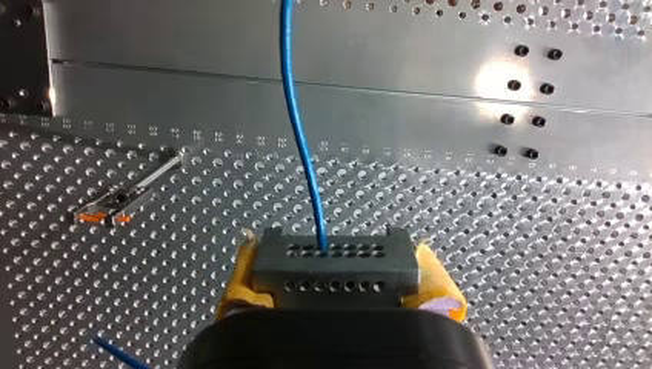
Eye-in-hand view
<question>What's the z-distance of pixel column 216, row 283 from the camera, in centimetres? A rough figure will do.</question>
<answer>about 48 cm</answer>
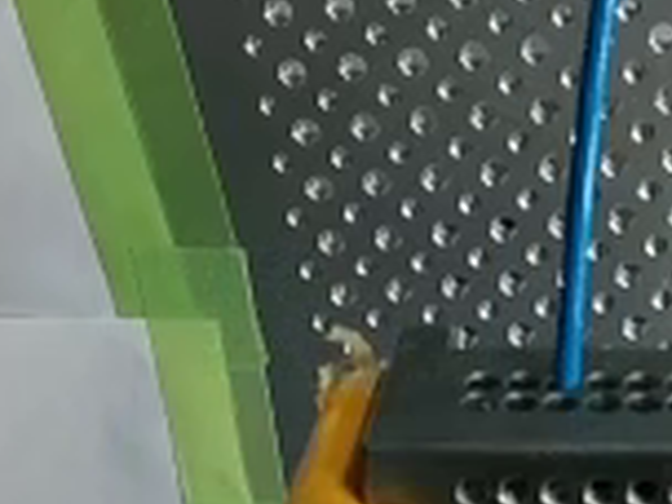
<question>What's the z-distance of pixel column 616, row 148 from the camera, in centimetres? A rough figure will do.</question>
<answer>about 42 cm</answer>
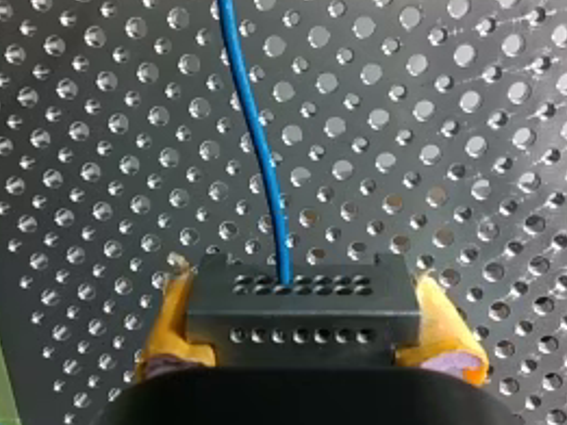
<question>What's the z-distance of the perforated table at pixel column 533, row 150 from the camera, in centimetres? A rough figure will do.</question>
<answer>about 29 cm</answer>
